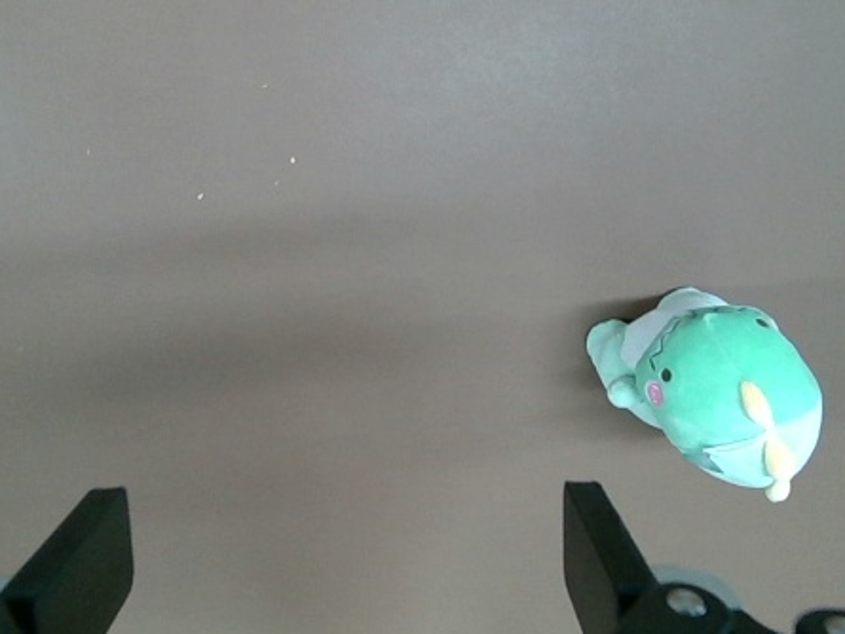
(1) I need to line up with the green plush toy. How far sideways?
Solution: right 199 mm
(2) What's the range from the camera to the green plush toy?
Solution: ~438 mm
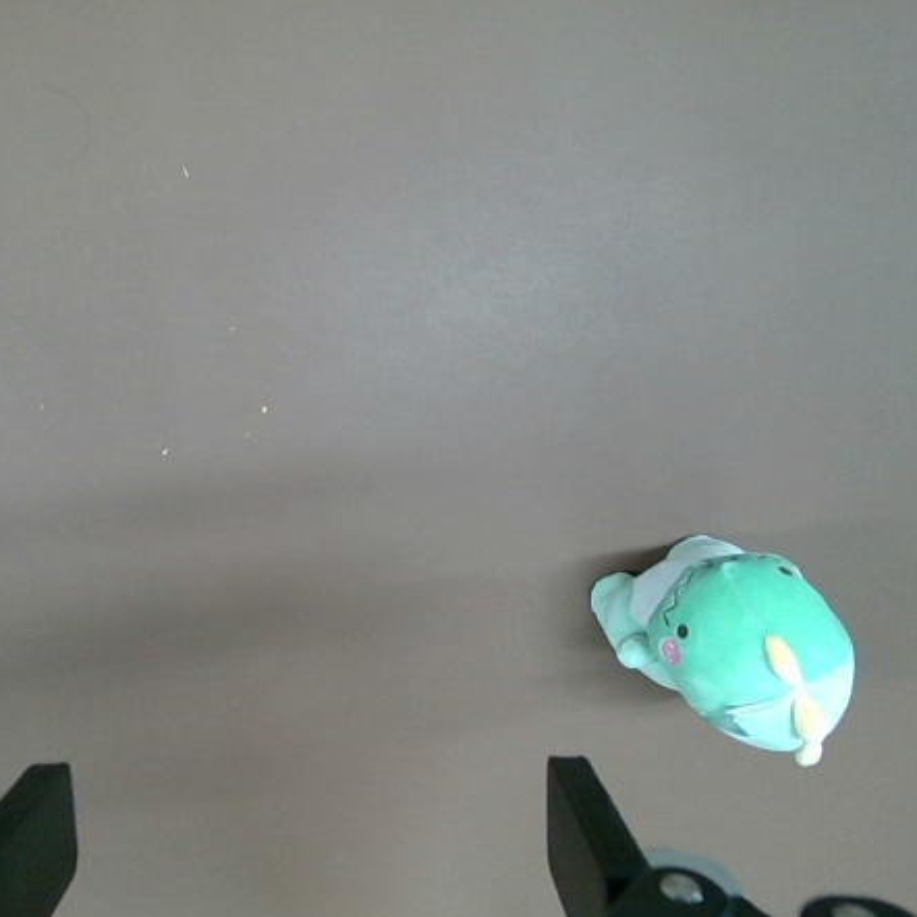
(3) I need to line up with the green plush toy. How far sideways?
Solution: right 212 mm
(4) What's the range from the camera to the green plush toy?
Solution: ~439 mm
